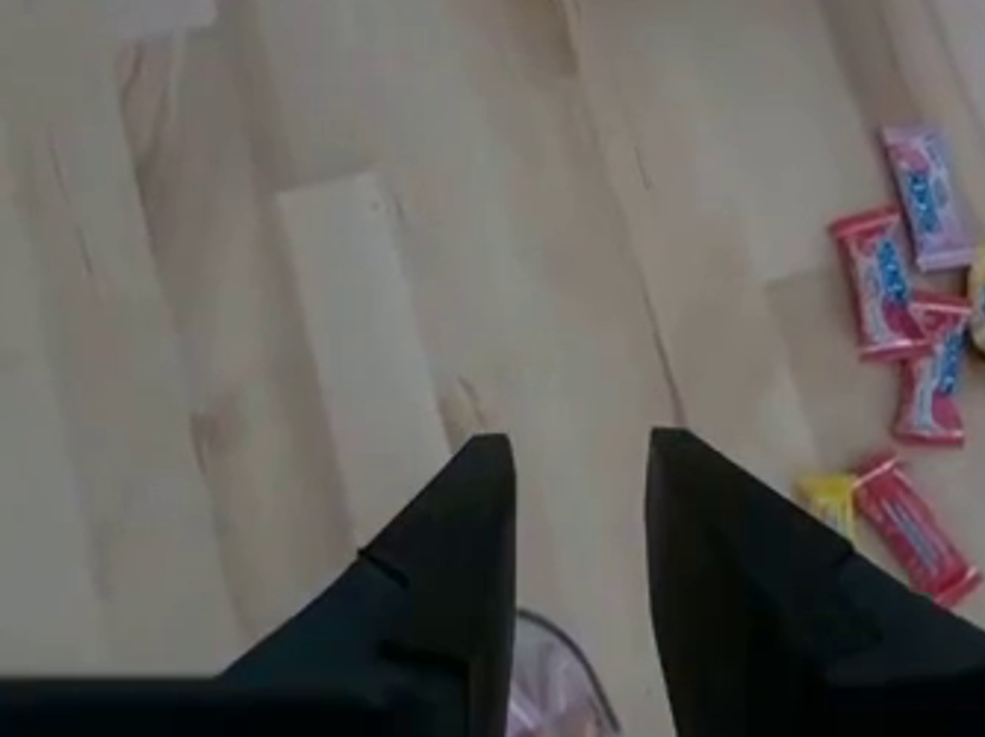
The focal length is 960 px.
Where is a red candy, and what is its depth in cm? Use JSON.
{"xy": [889, 502], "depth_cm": 36.6}
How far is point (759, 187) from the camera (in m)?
0.40
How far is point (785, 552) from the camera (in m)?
0.07
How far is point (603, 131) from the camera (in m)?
0.40
